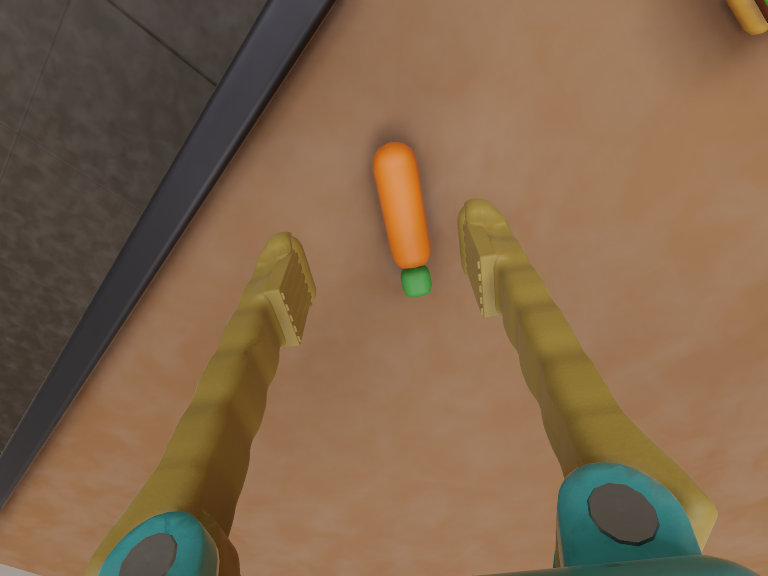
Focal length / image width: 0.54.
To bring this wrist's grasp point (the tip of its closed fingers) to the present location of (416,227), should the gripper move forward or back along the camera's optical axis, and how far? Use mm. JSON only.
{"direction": "forward", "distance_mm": 61}

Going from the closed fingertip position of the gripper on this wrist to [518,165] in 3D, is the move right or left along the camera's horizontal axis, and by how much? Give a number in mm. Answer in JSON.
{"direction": "right", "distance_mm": 77}

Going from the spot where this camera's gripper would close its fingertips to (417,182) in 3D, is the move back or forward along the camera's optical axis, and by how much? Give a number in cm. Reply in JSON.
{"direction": "forward", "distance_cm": 5.2}

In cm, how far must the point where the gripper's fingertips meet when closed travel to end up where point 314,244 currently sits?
10.3

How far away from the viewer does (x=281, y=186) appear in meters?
0.248

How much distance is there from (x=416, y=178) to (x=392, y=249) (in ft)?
0.145

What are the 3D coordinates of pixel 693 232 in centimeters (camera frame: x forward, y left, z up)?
(26.6, -19.4, 3.5)

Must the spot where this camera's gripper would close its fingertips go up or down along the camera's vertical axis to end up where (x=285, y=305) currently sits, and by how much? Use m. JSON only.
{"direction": "down", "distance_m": 0.020}

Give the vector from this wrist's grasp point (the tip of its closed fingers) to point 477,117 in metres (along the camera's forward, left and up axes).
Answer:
(0.052, -0.051, 0.078)

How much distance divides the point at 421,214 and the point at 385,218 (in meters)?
0.020

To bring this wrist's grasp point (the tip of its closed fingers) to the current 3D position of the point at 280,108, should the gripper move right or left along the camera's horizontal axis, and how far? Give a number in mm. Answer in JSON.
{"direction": "left", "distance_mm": 55}

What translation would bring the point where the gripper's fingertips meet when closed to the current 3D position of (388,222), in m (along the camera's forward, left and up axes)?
(0.063, -0.003, 0.023)

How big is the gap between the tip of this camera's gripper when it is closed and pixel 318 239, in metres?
0.100

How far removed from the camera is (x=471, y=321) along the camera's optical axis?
0.302 m

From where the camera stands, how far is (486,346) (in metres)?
0.314

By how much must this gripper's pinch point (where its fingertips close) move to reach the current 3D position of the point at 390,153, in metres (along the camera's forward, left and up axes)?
(0.042, -0.004, 0.055)

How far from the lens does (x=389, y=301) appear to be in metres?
0.292

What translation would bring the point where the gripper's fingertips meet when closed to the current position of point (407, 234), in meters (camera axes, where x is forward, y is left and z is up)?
(0.062, -0.014, 0.016)

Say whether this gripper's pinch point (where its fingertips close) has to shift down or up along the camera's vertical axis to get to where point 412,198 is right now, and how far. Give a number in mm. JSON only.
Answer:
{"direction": "up", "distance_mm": 34}

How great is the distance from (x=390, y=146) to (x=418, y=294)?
88 mm
